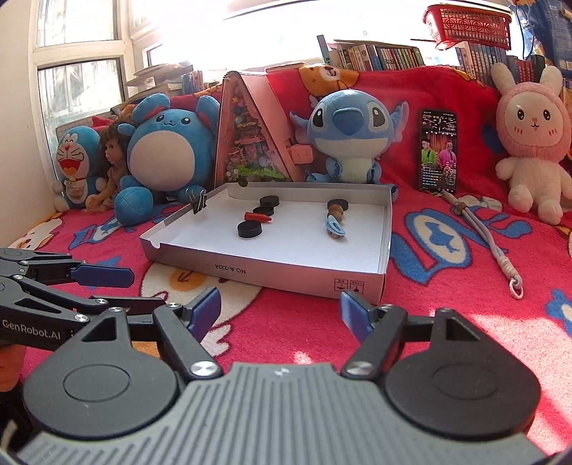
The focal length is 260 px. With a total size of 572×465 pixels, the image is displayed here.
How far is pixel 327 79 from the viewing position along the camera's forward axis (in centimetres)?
46.3

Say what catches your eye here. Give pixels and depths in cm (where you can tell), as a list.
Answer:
- black binder clip (199, 202): 42.0 cm
- grey cord (486, 236)
- red crayon-like stick (257, 216): 39.1 cm
- shallow white cardboard box (286, 275): 24.3 cm
- light-blue clip (335, 227): 34.1 cm

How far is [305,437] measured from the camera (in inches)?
1.43

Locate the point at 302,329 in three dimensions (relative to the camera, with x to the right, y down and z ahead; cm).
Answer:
(1.7, 8.5, 21.2)

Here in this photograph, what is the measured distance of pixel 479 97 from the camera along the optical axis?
0.364 meters

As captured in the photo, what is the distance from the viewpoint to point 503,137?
0.344 metres

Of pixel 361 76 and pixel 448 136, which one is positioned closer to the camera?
pixel 448 136

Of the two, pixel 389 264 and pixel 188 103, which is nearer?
pixel 389 264

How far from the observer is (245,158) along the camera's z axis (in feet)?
1.629

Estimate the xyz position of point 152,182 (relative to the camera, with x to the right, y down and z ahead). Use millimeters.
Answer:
(-266, -91, 495)

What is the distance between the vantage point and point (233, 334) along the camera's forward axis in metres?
0.214

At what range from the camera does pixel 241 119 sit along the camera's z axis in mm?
463

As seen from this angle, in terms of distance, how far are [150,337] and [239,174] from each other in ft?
1.465

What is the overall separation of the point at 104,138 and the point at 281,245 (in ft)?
1.681

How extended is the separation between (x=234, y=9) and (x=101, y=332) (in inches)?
35.30

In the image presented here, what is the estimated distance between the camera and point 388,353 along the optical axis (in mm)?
63

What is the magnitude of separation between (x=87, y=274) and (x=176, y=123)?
397mm

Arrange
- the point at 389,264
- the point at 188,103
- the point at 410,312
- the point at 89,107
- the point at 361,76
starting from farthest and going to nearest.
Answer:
the point at 89,107 → the point at 188,103 → the point at 361,76 → the point at 389,264 → the point at 410,312
